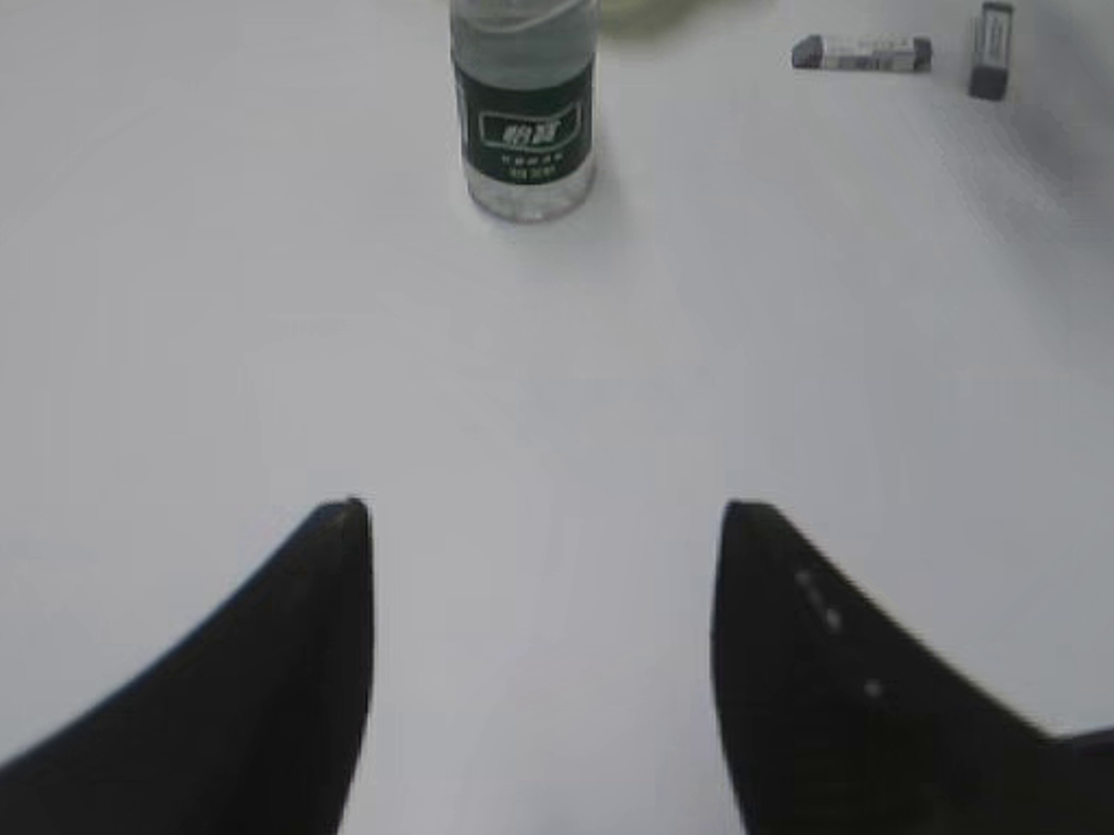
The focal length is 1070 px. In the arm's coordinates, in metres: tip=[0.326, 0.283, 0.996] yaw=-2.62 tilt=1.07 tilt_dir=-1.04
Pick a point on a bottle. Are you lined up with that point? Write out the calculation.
Bottle: at (527, 75)
Where the gripper would land, going straight down: below the image
Offset right in the image ≈ -0.004 m
Offset up in the image ≈ 0.282 m
Image right, in the arm's axes = (cos(yaw), sin(yaw)) = (cos(-2.62), sin(-2.62)) = (-0.867, -0.498)
Image up, in the arm's axes = (-sin(yaw), cos(yaw)) = (0.498, -0.867)
Move = offset right · image right + offset up · image up = -0.004 · (-0.867, -0.498) + 0.282 · (0.498, -0.867) = (0.144, -0.243) m
New position = tip + move = (0.326, 0.283) + (0.144, -0.243) = (0.470, 0.040) m
Length of the move = √(0.144² + (-0.243)²) = 0.282 m
Lined up (within 0.02 m)? 0.282 ≥ 0.02, so no
